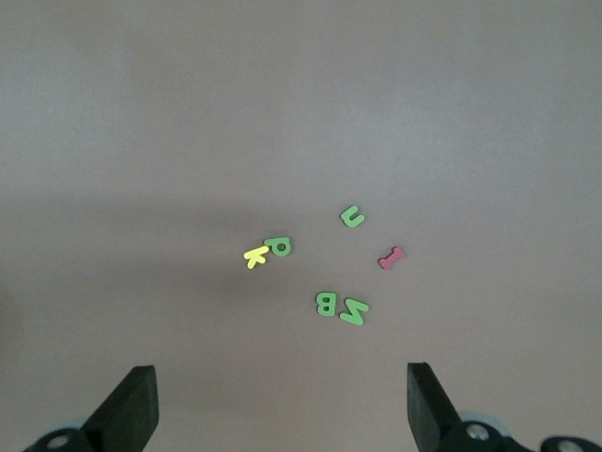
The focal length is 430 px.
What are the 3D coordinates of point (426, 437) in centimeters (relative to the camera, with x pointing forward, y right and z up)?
(13.0, 3.8, -6.5)

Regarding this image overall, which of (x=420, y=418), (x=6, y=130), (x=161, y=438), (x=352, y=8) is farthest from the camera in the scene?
(x=161, y=438)

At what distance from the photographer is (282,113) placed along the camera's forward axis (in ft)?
1.746

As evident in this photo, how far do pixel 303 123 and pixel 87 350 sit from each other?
420 mm

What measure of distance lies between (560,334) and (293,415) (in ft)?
1.230

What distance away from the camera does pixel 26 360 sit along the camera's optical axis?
1.926 feet

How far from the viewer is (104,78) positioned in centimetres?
53.5

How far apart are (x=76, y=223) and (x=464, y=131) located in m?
0.515

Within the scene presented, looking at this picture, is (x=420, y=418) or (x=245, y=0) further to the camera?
(x=245, y=0)

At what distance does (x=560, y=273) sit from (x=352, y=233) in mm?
278

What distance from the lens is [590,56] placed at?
0.507 m

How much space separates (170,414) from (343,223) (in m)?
0.354

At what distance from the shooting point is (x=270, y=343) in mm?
572

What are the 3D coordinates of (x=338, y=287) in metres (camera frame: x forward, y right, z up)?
(0.558, 0.049, -0.081)

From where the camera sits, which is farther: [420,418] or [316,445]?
[316,445]

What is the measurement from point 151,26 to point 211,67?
89 mm

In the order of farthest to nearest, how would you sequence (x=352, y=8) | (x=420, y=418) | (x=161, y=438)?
(x=161, y=438) → (x=352, y=8) → (x=420, y=418)

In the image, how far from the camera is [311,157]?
0.538 meters

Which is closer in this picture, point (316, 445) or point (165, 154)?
point (165, 154)

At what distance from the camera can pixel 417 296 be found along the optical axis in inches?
21.87

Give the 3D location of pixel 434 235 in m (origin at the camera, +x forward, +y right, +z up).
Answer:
(0.544, 0.173, -0.012)

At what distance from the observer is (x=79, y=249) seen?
56.5 cm

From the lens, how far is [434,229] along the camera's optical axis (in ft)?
1.783
